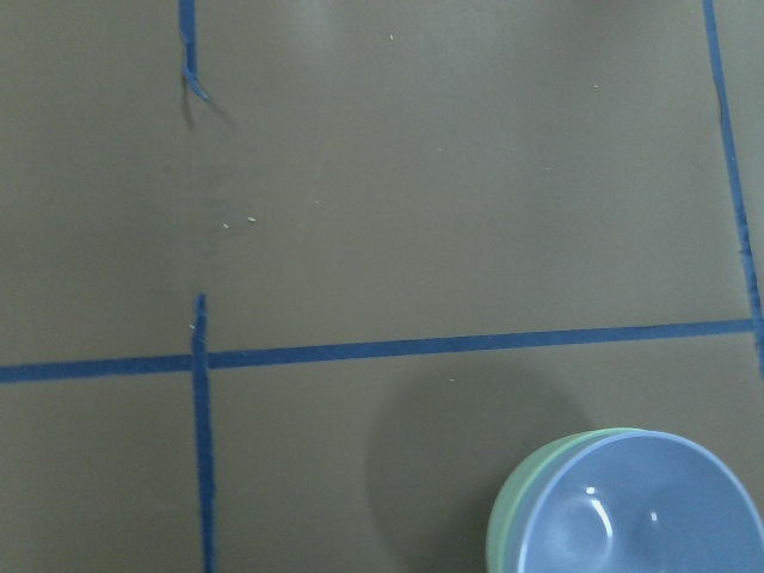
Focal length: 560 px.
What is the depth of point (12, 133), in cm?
32.4
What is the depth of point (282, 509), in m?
0.327
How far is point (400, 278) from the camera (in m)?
0.360
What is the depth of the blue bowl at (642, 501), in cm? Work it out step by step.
True size ≈ 12.9 cm
Endpoints: (523, 501), (751, 501)
Size in pixels = 751 - 523 = 228 px
Distance = focal length × true size / size in pixels = 560 × 12.9 / 228 = 31.7 cm
